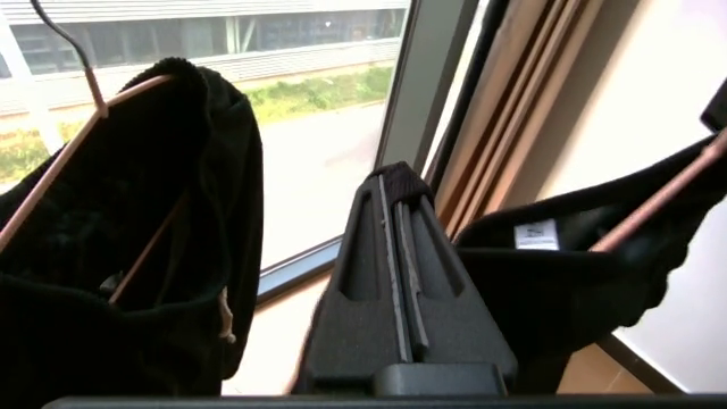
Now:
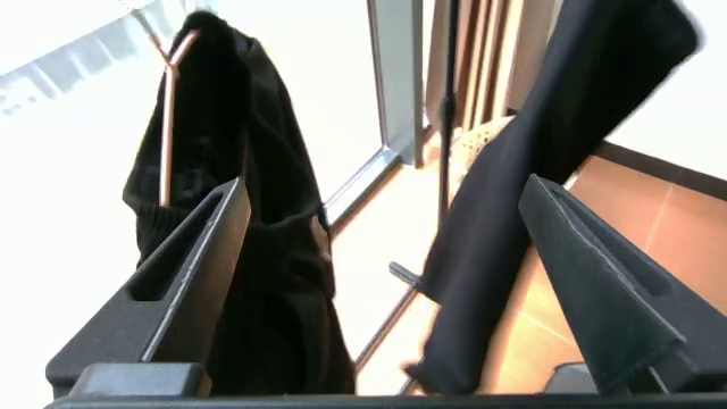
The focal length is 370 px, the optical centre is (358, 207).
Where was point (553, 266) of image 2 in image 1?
on the gripper
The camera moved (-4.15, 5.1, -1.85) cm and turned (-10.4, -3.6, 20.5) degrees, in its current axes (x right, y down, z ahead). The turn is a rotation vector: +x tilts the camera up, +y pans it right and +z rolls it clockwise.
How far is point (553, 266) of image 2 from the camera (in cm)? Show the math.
In image 1: it moves with the camera, so can't triangulate
Depth by eye ≈ 13.9 cm
